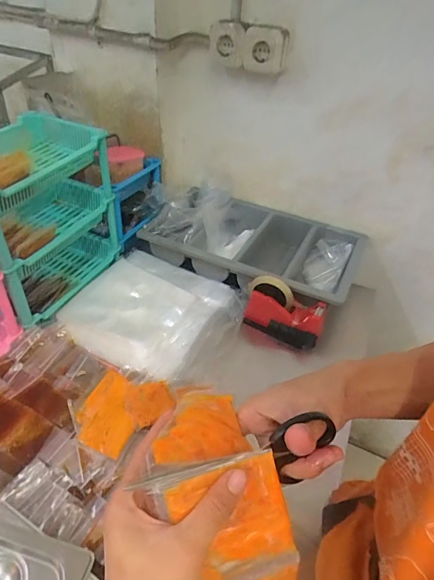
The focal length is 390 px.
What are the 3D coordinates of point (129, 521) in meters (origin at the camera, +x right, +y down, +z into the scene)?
(-0.057, 0.149, 0.250)

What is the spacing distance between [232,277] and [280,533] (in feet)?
2.12

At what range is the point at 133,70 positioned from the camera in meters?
0.82

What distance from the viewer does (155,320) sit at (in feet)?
2.58

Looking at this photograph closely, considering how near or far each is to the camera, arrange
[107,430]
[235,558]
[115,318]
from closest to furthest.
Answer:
1. [235,558]
2. [107,430]
3. [115,318]

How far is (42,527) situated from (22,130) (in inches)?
27.19

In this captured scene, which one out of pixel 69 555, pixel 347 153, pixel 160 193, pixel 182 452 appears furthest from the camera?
pixel 160 193

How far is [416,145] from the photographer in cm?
79.3

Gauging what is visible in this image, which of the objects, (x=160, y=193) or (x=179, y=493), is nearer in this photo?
(x=179, y=493)

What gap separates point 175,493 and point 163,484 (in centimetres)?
1.0

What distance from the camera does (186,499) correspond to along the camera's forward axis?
0.26m

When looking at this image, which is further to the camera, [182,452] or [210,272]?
[210,272]

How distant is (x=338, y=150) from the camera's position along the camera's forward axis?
88.6cm

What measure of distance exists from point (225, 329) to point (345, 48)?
605 millimetres

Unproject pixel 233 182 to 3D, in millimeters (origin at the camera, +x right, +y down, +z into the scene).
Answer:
(42, -279, 1005)

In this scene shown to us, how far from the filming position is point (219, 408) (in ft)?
1.08

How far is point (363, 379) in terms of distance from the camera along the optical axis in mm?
349

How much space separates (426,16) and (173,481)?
0.90 meters

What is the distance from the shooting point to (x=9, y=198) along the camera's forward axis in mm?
605

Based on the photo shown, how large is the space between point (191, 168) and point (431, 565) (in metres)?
0.93

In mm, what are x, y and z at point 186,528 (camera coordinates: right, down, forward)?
(-19, 147, 240)

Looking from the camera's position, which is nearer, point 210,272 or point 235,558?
point 235,558

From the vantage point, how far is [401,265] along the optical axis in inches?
37.28
